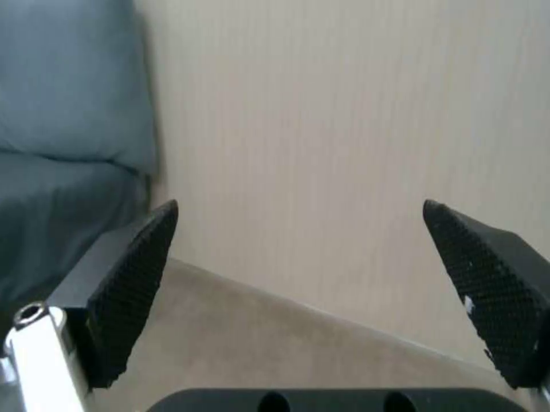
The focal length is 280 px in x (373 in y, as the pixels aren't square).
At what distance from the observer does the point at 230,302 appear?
2.891ft

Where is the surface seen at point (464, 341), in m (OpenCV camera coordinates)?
(0.483, 0.256, 0.696)

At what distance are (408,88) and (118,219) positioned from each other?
88.3 centimetres

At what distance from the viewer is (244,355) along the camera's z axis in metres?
0.717

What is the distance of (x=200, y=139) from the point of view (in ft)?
2.868

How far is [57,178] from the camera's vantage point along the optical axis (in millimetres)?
756

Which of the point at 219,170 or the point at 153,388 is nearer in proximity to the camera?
the point at 153,388

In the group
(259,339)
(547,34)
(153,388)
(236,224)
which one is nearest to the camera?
(547,34)

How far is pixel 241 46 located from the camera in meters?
0.733

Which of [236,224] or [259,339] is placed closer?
[259,339]

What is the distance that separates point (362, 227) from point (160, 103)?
2.253 feet

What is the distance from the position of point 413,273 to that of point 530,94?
1.202 ft

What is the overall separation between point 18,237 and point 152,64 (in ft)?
1.633

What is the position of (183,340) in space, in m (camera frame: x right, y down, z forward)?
(-0.242, 0.270, 0.750)

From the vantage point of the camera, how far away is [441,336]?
719 mm

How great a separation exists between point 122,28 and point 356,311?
0.908 m

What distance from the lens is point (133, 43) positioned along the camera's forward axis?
82.5 centimetres

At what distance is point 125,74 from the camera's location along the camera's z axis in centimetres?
82.7

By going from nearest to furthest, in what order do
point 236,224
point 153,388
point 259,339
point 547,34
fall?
point 547,34
point 153,388
point 259,339
point 236,224

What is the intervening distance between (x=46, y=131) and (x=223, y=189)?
0.569m

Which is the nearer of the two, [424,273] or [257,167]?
[424,273]

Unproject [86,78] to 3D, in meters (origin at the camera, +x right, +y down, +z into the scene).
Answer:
(-0.548, -0.284, 0.814)

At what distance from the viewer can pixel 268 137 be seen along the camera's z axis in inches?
30.42
